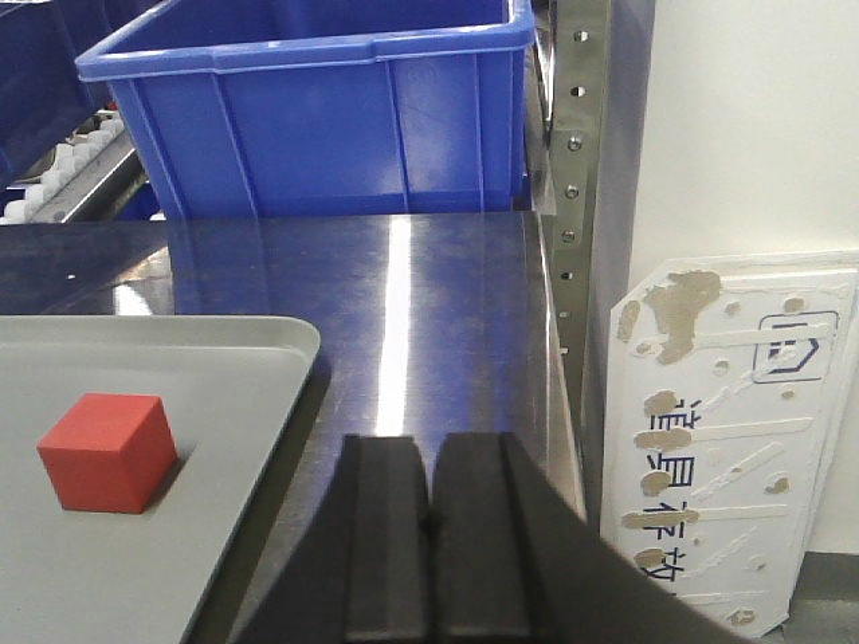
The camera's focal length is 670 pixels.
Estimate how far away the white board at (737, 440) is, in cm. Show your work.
Real size ~ 31.1 cm
Edge pixels: (604, 434), (835, 445)
Size in the image = sqrt((835 - 604)**2 + (445 - 434)**2) = 231 px
Distance = focal length * real size / size in the image = 670 * 31.1 / 231 = 90.2 cm
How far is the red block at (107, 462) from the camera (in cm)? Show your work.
Real size ~ 4.9 cm
Edge pixels: (107, 393), (107, 511)
Size in the image = 511 - 393 = 118 px
Distance = focal length * real size / size in the image = 670 * 4.9 / 118 = 27.8 cm
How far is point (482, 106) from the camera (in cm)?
50.9
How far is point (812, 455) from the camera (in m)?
0.906
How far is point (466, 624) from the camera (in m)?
0.073
